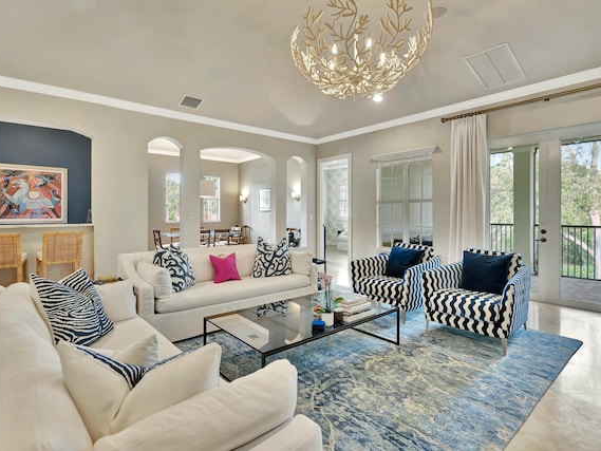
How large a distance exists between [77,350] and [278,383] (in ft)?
2.07

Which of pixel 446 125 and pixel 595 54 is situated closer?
pixel 595 54

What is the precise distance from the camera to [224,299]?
3332 mm

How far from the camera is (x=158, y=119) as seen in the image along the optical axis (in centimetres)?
523

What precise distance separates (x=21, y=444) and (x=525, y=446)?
2282 mm

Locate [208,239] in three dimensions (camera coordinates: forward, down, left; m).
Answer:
(8.56, 0.36, 2.41)

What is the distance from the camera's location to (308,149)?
7313 mm

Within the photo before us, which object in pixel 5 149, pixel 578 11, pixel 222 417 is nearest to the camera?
pixel 222 417

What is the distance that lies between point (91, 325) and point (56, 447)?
4.85ft

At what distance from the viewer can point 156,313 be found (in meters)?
2.96

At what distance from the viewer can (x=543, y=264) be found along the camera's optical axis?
181 inches

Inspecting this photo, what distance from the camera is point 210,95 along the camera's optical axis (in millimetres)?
5022

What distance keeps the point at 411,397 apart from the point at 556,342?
6.34ft

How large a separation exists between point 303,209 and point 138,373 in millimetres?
6361

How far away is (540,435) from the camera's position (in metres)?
1.94

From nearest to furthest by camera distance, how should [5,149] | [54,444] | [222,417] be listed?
[54,444] → [222,417] → [5,149]

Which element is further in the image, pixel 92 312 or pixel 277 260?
pixel 277 260

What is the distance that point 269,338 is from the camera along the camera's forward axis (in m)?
2.37

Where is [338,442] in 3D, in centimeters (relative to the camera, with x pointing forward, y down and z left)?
(184, 120, -21)

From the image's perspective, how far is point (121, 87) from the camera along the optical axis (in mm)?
4476

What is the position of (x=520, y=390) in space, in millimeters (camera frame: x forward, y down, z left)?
(2404, 1167, -1552)

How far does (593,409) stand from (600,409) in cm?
5

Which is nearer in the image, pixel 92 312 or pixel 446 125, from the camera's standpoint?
pixel 92 312
